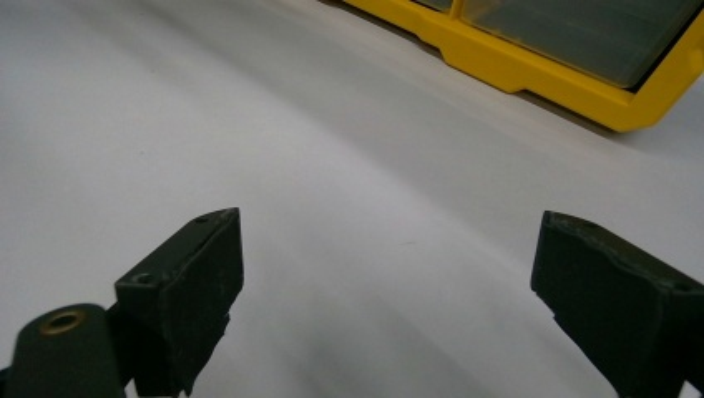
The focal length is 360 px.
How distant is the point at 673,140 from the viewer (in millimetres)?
215

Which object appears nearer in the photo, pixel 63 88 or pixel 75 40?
pixel 63 88

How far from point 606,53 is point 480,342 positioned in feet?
0.57

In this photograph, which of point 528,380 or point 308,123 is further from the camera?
point 308,123

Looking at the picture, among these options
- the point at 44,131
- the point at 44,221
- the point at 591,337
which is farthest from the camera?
the point at 44,131

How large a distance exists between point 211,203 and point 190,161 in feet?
0.10

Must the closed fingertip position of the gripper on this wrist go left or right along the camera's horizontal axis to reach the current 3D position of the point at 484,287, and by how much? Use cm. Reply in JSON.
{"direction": "right", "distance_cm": 4.3}

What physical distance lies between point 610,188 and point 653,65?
0.07 metres

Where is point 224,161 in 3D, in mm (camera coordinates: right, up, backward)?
(-61, 18, -174)

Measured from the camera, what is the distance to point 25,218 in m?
0.14

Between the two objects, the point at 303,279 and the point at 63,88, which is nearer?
the point at 303,279

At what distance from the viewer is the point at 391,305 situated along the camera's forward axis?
0.437ft

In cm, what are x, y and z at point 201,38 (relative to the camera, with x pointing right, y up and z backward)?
(-10.4, 11.1, -24.9)

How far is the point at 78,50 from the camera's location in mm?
228

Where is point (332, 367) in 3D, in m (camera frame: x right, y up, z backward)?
(-0.006, -0.055, -0.118)

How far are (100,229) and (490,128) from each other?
20.0 centimetres

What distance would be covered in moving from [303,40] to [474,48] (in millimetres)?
118

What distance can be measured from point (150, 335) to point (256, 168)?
119 millimetres

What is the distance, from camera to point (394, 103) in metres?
0.22

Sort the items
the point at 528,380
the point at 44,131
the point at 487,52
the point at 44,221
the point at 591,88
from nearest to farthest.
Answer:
the point at 528,380
the point at 44,221
the point at 44,131
the point at 591,88
the point at 487,52

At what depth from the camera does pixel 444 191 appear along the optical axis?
0.567ft

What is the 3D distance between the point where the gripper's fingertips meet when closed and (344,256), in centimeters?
3.9

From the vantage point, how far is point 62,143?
17.4 centimetres

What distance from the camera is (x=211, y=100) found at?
0.673 feet

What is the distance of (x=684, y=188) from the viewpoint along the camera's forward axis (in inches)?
7.42

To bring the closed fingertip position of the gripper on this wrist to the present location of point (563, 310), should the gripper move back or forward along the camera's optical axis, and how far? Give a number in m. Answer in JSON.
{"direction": "back", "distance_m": 0.034}

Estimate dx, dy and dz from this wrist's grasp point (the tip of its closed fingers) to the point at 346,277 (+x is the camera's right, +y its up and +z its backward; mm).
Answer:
(-11, -24, -27)
